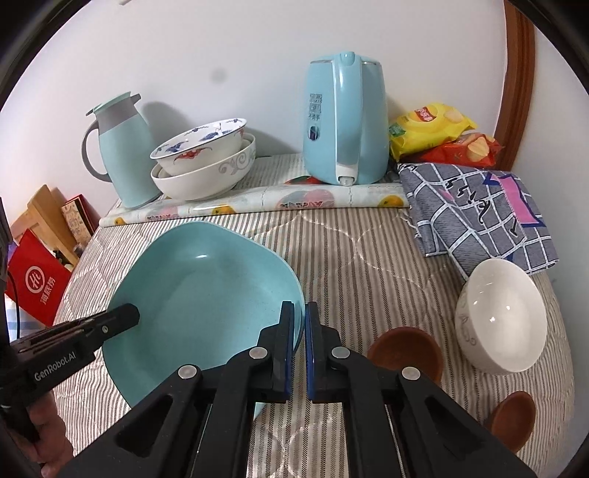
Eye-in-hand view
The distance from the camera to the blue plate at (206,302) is 15.9 centimetres.
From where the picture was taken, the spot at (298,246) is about 28.5 centimetres away.
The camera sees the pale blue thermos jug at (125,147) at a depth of 30.0 centimetres.
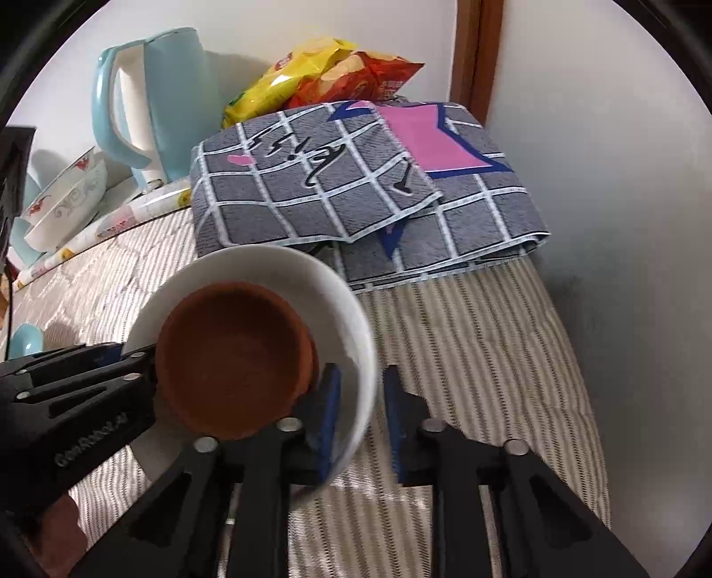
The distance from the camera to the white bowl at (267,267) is 12.9 centimetres.
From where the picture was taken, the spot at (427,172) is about 18.4 centimetres away.
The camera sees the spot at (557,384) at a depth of 14.3 centimetres.
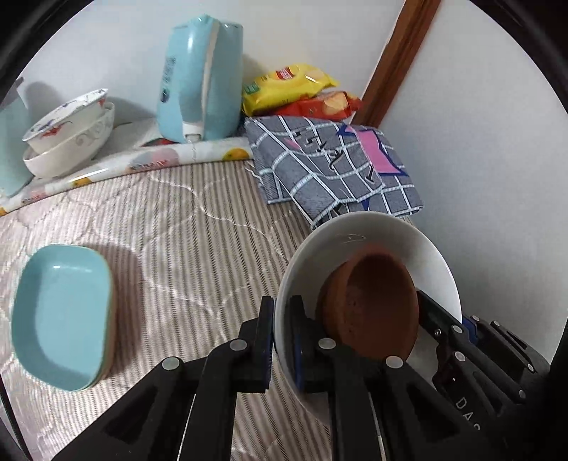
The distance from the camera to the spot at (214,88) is 23.7 centimetres.
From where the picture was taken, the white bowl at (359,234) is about 12.5 centimetres away.
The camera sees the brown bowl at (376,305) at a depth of 12.4 centimetres.
